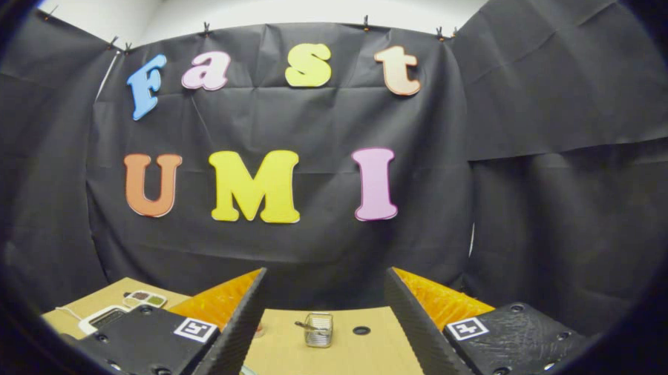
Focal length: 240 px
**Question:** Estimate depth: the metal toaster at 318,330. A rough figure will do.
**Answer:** about 55 centimeters

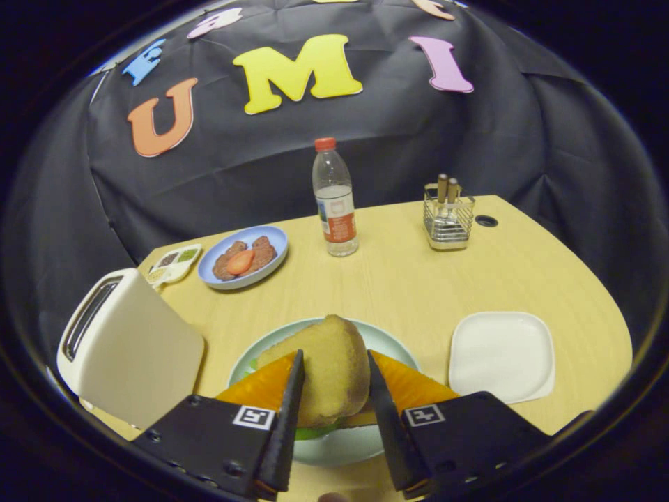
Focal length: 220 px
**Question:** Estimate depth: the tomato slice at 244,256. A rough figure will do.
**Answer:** about 43 centimeters

